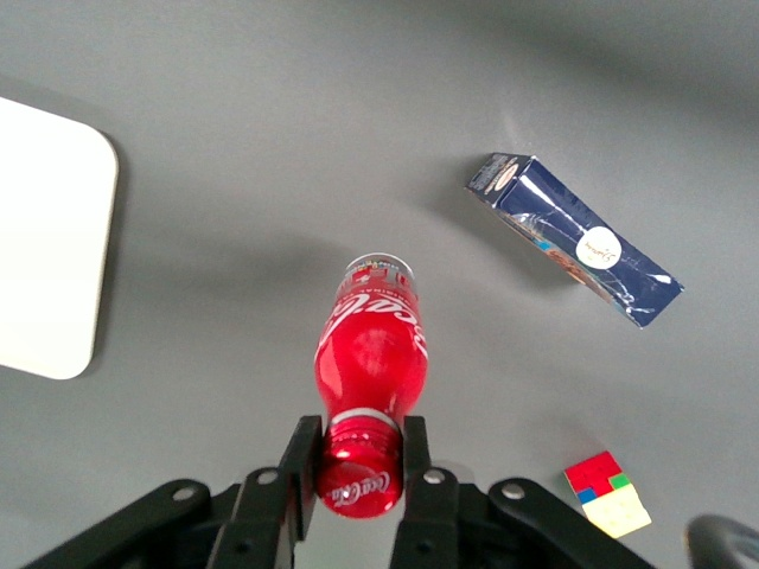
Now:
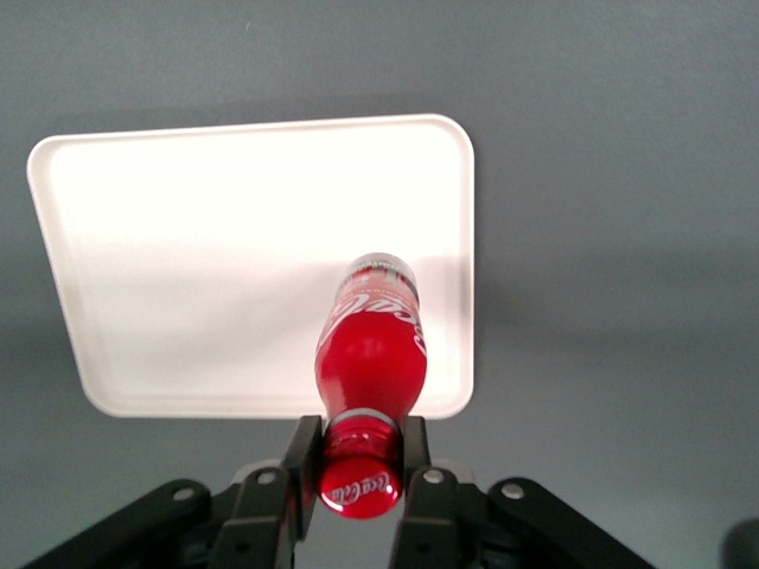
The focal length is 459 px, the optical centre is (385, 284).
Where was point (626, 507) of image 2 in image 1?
hidden
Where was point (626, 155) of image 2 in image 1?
[248, 216]
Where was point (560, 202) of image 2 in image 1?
[191, 234]
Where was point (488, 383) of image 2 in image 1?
[110, 364]
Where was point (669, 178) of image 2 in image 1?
[279, 246]
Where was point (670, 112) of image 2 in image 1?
[286, 194]
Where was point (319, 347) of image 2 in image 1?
moved
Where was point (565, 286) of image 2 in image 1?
[185, 304]
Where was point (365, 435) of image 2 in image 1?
moved
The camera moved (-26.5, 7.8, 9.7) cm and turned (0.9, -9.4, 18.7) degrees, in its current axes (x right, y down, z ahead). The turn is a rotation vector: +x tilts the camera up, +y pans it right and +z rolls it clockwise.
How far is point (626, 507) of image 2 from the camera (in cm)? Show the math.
Same point in image 1: hidden, so can't triangulate
Depth by eye ≈ 45.6 cm
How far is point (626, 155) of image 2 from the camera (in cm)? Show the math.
Same point in image 1: (248, 216)
Lens distortion: small
Corrected for the turn = (248, 216) rotated by (-0.9, 9.4, -18.7) degrees = (313, 259)
Shift in x = 313 - 626 = -313 px
Pixels from centre = 313 - 385 = -72 px
Depth = (focal length * move right - pixels from centre * move ahead) / shift = (459 * (-26.5) - (-72) * 9.7) / (-313) = (-12163.5 - (-698.4)) / (-313) = -11465.1 / (-313) = 36.6 cm
